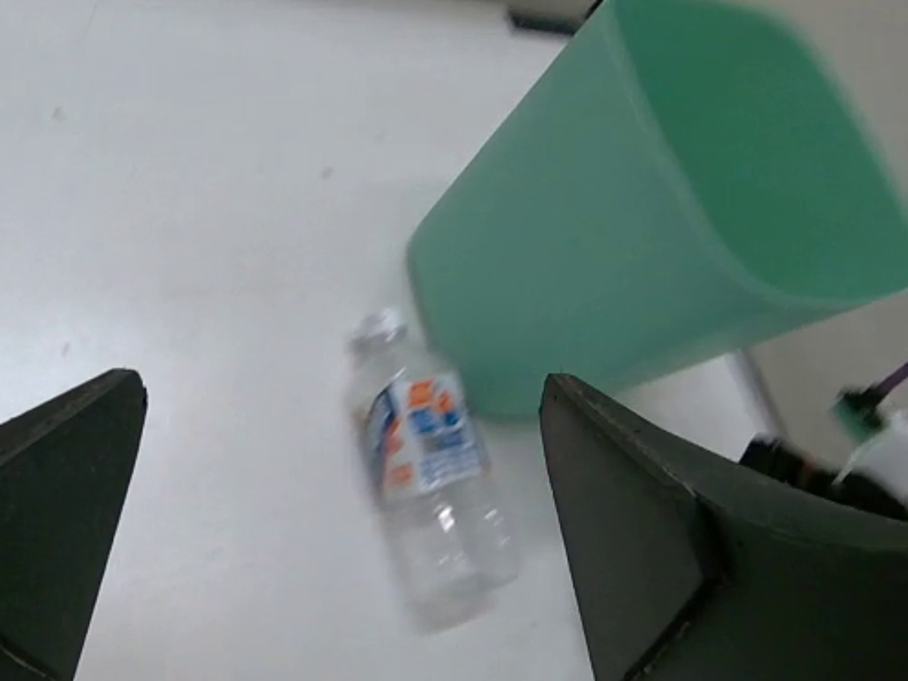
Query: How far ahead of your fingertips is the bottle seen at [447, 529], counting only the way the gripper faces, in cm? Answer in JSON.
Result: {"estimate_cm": 10.3}
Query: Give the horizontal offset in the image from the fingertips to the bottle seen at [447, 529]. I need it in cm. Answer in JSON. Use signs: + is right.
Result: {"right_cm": 6.0}
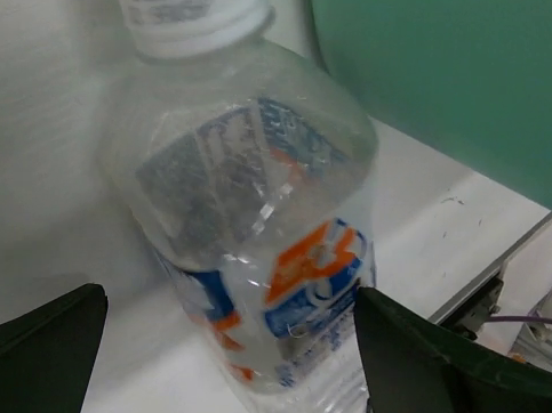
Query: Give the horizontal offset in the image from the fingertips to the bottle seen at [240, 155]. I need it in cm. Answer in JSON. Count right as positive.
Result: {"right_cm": 0.5}
